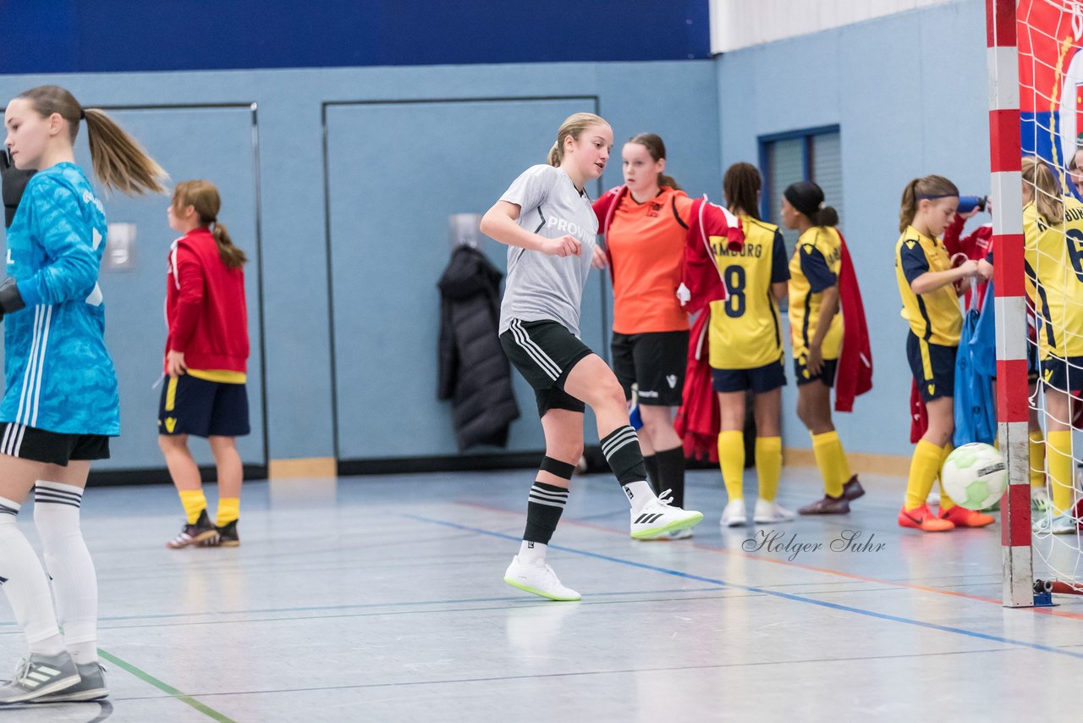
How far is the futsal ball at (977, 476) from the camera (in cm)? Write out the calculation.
Edges: (974, 442), (974, 510)
Real size ~ 25.6 cm
Size in pixels = 510 - 442 = 68 px
Focal length ~ 3040 px
Depth = focal length * real size / size in pixels = 3040 * 25.6 / 68 = 1144.5 cm
